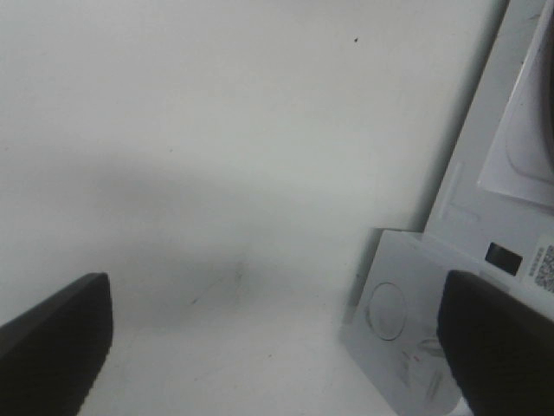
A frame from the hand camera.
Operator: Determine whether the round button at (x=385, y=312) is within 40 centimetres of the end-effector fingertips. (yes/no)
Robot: Yes
